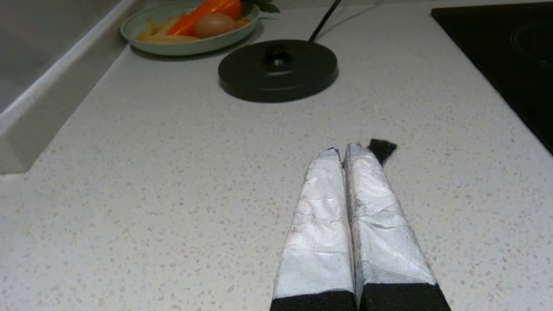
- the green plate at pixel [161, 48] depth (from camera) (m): 0.500
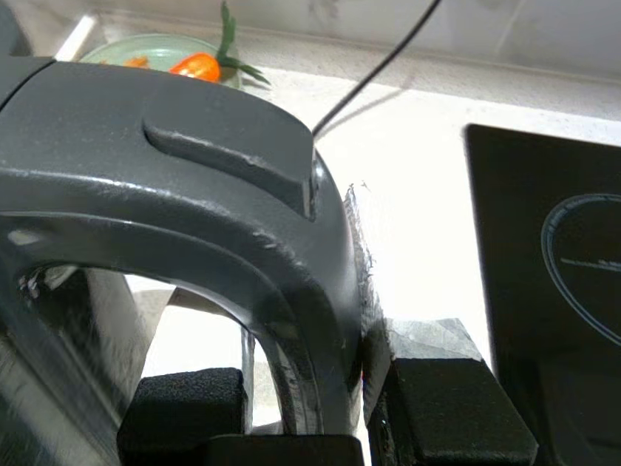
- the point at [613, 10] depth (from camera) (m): 0.529
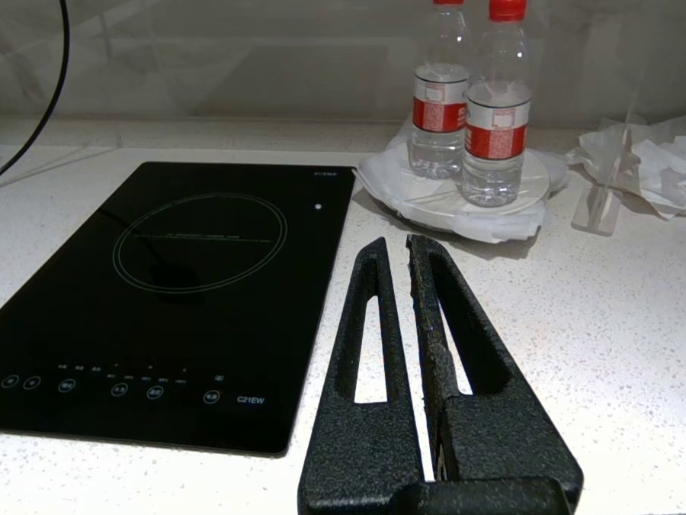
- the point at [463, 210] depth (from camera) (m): 0.516
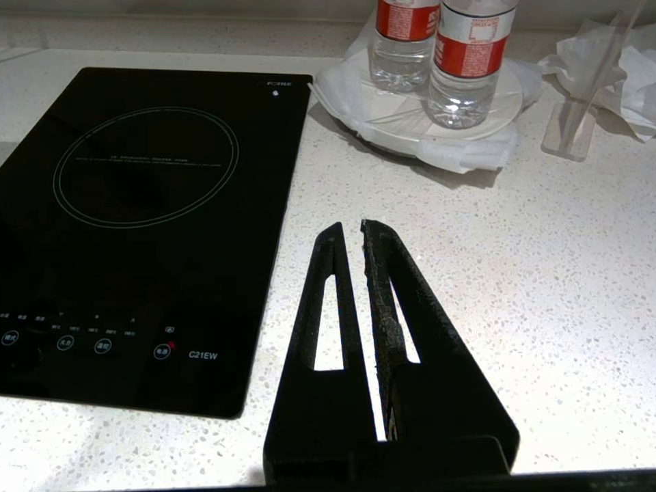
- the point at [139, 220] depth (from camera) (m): 0.399
